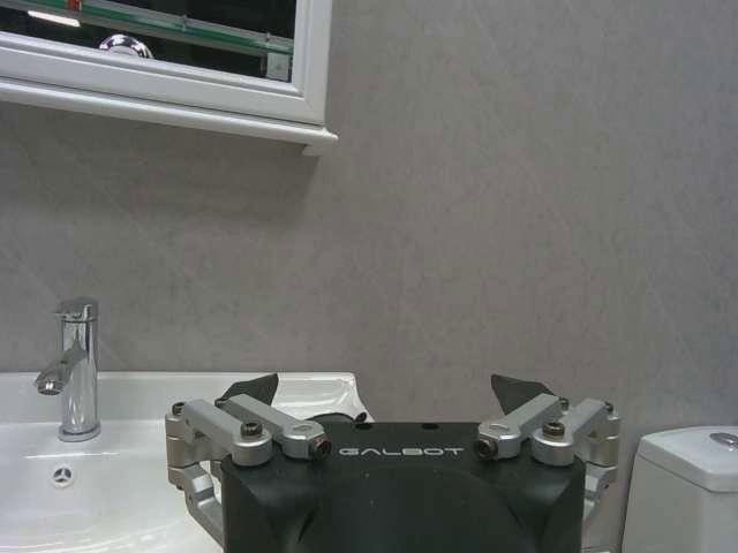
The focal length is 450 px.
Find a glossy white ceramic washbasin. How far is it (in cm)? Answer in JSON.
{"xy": [96, 495], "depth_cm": 57.4}
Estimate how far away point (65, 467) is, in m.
0.570
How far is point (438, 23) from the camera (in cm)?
78.5
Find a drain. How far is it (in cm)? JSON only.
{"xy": [62, 477], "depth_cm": 56.8}
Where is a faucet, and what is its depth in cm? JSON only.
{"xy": [60, 380], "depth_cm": 50.9}
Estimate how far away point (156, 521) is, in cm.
58.1
